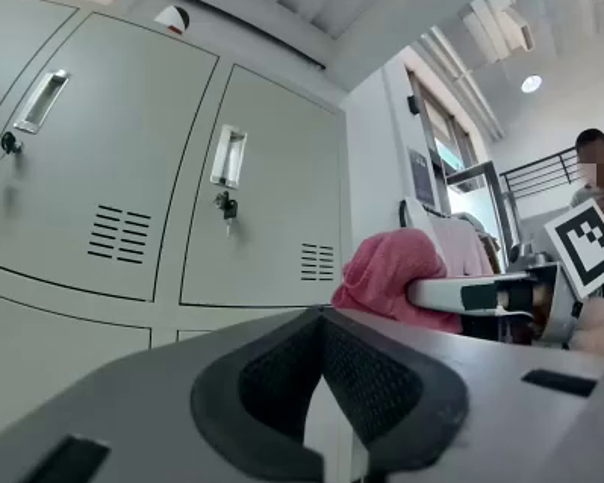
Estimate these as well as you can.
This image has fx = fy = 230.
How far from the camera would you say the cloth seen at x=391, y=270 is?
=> 7.0 inches
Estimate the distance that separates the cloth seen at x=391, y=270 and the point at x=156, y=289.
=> 10.3 inches
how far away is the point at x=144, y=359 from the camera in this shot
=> 2.7 inches
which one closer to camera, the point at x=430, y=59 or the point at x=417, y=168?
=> The point at x=417, y=168
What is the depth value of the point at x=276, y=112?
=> 15.3 inches
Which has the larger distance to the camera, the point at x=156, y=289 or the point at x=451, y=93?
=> The point at x=451, y=93
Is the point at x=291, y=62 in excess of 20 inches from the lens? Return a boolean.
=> True
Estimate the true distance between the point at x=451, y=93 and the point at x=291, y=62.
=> 156.1 inches
